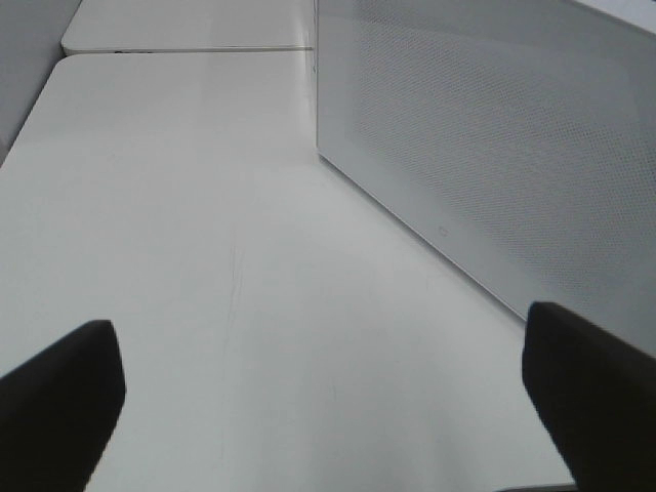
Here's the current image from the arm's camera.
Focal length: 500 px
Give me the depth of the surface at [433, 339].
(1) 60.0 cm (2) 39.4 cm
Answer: 2
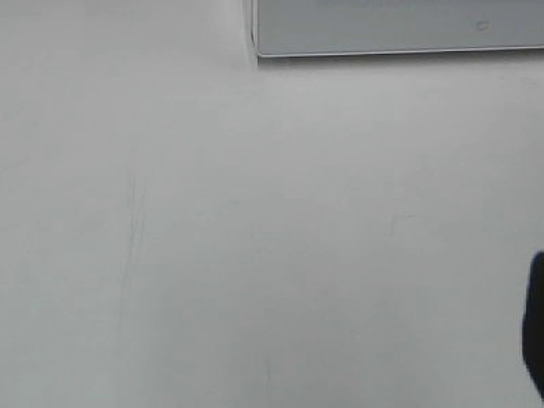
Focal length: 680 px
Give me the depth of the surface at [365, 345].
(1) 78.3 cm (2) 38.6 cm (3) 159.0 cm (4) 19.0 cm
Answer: 2
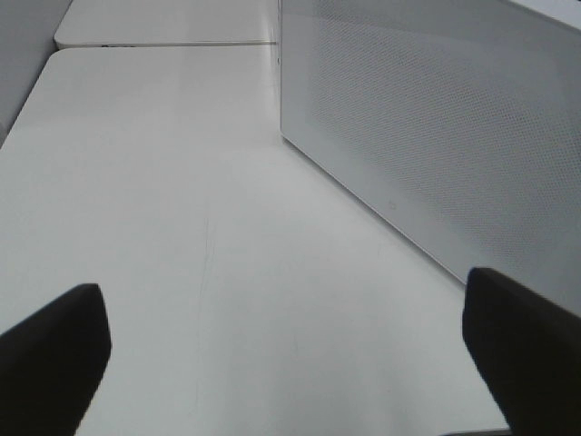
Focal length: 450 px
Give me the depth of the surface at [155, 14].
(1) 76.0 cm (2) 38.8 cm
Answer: 1
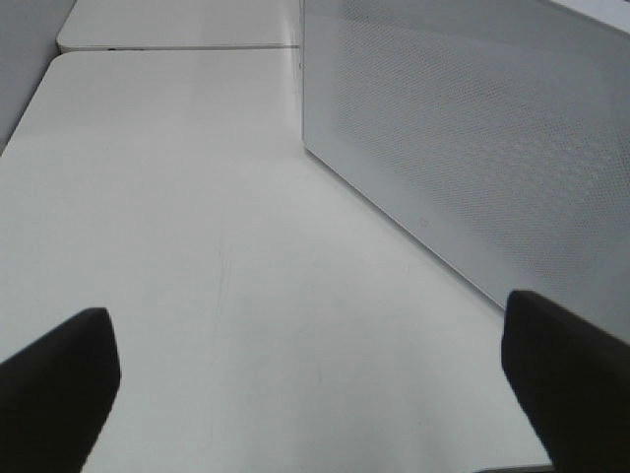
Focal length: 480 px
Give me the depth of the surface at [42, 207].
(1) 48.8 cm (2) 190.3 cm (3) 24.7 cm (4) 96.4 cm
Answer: 1
